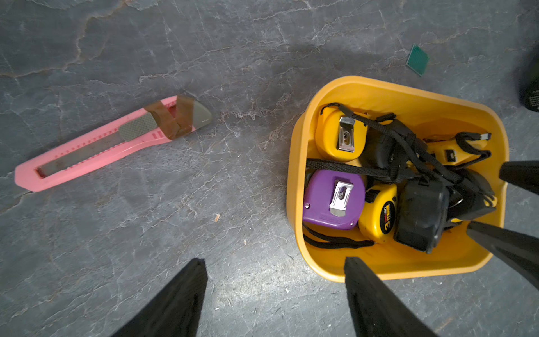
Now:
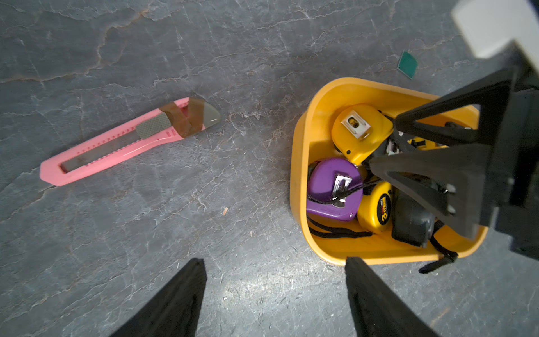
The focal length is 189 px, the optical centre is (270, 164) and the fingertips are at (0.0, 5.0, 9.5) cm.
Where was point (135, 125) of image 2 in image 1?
[118, 126]
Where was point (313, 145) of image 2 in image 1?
[311, 148]
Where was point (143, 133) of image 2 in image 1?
[127, 135]
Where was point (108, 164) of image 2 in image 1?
[90, 168]
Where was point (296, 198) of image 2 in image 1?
[293, 205]
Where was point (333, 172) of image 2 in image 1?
[333, 178]
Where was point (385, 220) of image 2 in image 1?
[388, 229]
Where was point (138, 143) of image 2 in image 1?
[122, 145]
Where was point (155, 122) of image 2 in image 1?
[140, 123]
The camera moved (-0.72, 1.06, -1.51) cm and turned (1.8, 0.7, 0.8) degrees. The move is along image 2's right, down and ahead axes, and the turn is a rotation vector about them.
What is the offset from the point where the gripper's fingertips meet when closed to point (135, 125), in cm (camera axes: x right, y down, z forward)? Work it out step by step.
In image 1: (118, 126)
Lens distortion: small
Corrected for the turn = (118, 126) rotated by (-1.8, -0.7, -0.8) degrees = (115, 134)
Disparity in x = 115 - 135 = -20 px
Pixels from centre = 115 - 270 = -155 px
Depth = (focal length × move right - pixels from centre × move ahead) / disparity = (189 × (-0.72) - (-155) × (-1.51)) / (-20) = (-136.08 - 234.05) / (-20) = -370.13 / (-20) = 18.5 cm
Right of the camera ≈ -13.3 cm
Down from the camera ≈ -3.6 cm
From the fingertips = (right, down, depth) - fingertips = (-13.3, -3.6, 18.5) - (0.0, 5.0, 9.5) = (-13.3, -8.6, 9.0) cm
Between the fingers? no
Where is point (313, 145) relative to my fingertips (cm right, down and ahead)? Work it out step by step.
In image 1: (311, 148)
Lens distortion: small
Corrected for the turn = (311, 148) rotated by (-1.8, -0.7, -0.8) degrees = (308, 153)
Disparity in y = 153 - 145 = 8 px, too small to triangulate
Estimated depth ≈ 23.5 cm
Right of the camera ≈ 5.3 cm
Down from the camera ≈ -2.2 cm
From the fingertips = (right, down, depth) - fingertips = (5.3, -2.2, 23.5) - (0.0, 5.0, 9.5) = (5.3, -7.2, 14.0) cm
Between the fingers? no
